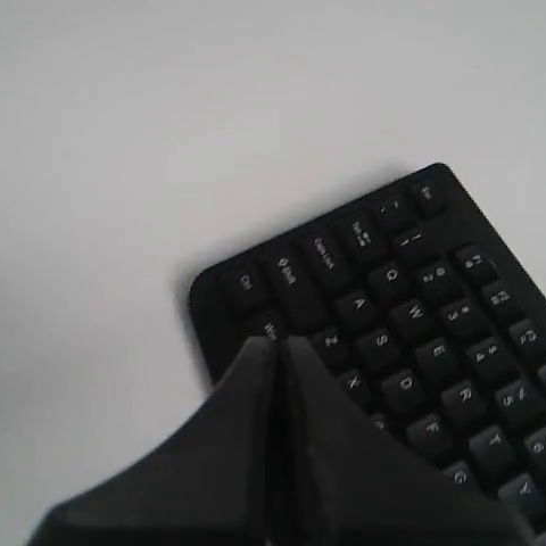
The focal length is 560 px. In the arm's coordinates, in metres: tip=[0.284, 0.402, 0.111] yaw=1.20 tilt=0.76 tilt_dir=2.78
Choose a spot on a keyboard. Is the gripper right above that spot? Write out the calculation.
Keyboard: pixel (419, 309)
Spot straight below the gripper: (269, 448)
Error right in the picture ~ 0.063 m
Error up in the picture ~ 0.056 m
Picture right, in the arm's axes = (cos(yaw), sin(yaw)) = (cos(1.20), sin(1.20)) = (0.362, 0.932)
Picture up, in the arm's axes = (-sin(yaw), cos(yaw)) = (-0.932, 0.362)
Move = error right * picture right + error up * picture up = 0.063 * (0.362, 0.932) + 0.056 * (-0.932, 0.362) = (-0.029, 0.079) m
Goal = tip + move = (0.284, 0.402) + (-0.029, 0.079) = (0.255, 0.481) m
Length of the move = sqrt((-0.029)**2 + 0.079**2) = 0.084 m
Lined up (within 0.02 m)? 0.084 >= 0.02, so no
